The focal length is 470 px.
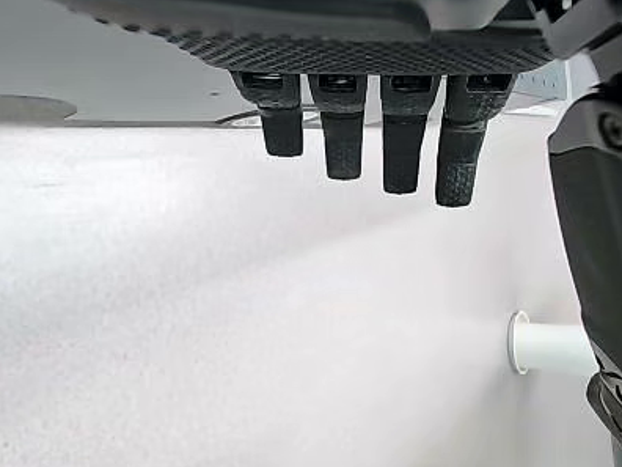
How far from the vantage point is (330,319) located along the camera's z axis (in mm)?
1026

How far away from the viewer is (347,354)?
41.80 inches

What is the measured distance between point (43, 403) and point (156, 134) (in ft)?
1.266

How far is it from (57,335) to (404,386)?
2.798 feet

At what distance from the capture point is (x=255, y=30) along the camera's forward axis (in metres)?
0.064

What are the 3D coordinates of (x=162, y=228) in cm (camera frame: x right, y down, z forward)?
(-21.9, -0.8, 74.9)

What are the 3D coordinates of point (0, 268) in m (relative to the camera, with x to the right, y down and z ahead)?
(-0.350, 0.038, 0.592)

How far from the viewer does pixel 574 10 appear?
0.057 metres

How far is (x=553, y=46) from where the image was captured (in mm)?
63

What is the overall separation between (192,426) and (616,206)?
2.592 ft

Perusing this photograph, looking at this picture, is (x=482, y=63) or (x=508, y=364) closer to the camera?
(x=482, y=63)

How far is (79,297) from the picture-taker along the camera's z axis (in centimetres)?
65.5

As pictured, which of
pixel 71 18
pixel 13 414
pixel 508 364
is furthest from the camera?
pixel 508 364

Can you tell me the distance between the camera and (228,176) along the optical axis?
848mm

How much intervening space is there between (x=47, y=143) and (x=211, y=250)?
278mm

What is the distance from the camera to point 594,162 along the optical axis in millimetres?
66

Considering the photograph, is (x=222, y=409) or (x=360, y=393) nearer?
(x=222, y=409)

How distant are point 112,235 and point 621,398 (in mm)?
691

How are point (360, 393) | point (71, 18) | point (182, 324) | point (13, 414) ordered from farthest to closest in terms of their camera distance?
point (360, 393), point (182, 324), point (13, 414), point (71, 18)

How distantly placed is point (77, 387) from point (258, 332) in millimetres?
305

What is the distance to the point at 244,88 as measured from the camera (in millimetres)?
137

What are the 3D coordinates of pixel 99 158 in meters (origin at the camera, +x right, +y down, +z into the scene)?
(-0.284, -0.104, 0.688)

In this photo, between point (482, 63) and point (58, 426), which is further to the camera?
point (58, 426)
